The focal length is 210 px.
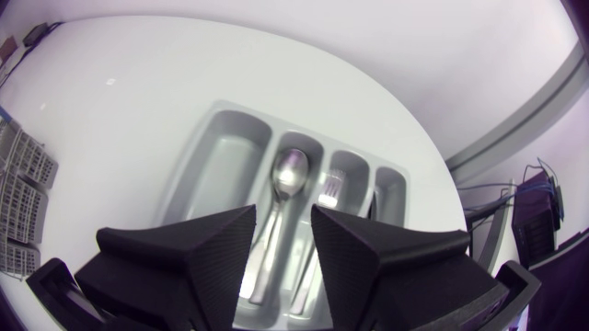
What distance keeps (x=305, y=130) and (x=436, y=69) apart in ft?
1.478

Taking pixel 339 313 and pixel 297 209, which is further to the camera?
pixel 297 209

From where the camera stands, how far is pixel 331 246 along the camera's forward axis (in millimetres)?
93

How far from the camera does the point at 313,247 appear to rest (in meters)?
0.237

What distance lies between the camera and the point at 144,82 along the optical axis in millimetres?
301

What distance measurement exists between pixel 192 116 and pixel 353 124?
270 mm

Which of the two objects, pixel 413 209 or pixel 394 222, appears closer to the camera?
pixel 394 222

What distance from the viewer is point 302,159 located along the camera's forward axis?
26.6cm

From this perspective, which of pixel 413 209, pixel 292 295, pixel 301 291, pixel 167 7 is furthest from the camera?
pixel 167 7

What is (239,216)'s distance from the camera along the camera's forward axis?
0.100 metres

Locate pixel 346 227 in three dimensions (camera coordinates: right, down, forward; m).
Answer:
(0.025, 0.030, 0.080)

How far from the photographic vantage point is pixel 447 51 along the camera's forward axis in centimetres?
35.4

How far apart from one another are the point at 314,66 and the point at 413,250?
421 millimetres

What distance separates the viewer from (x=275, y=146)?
23.3 cm

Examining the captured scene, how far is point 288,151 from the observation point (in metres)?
0.264

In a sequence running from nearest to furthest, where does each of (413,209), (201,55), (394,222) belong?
1. (394,222)
2. (413,209)
3. (201,55)

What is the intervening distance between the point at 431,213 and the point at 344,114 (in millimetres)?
253

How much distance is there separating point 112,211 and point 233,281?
23.0cm

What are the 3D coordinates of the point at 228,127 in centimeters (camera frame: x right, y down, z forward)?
(-7.5, -3.6, 26.7)

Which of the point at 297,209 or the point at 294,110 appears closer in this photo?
the point at 297,209

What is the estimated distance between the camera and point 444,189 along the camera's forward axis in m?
0.347

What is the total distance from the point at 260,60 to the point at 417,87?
0.432 m

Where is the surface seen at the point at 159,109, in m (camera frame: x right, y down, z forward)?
(-0.201, -0.072, 0.284)
